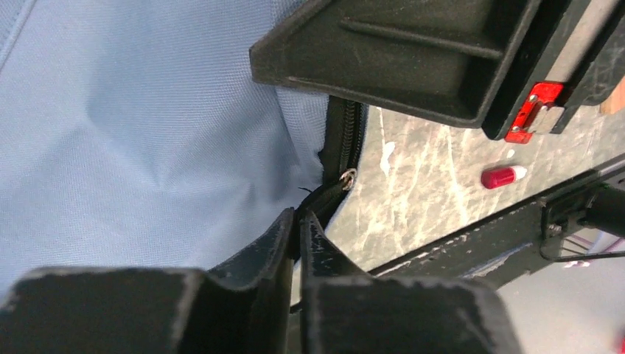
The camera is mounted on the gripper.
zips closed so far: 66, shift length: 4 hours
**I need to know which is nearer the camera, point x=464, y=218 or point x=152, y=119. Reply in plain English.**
Looks like point x=152, y=119.

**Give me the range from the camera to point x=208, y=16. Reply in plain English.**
Estimated at 6.8 inches.

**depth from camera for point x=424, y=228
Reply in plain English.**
The depth is 14.1 inches.

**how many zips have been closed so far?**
66 zips have been closed so far.

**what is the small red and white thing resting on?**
the marbled surface

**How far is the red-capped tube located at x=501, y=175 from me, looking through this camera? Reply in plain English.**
I'd say 14.0 inches.

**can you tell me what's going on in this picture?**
black gripper fingers are at a piece of fabric with a zipper, which lies over a marbled surface with a few other items around.

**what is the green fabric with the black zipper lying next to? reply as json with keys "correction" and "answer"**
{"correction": "the fabric is light blue-grey, not green", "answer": "a marbled, light-coloured surface"}

